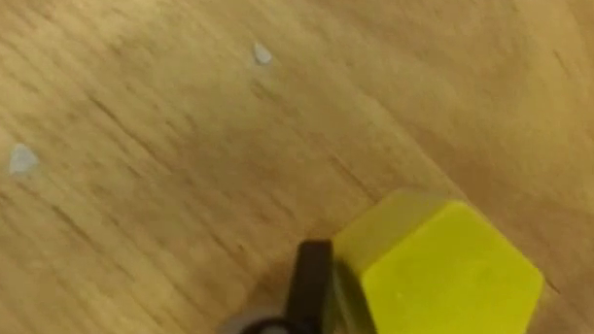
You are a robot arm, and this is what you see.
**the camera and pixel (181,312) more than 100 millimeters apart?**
Yes

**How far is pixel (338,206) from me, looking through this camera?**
From where the picture was taken, pixel (338,206) is about 181 millimeters away.

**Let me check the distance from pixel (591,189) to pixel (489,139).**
The 3D distance between pixel (591,189) and pixel (489,139) comes to 34 millimeters.

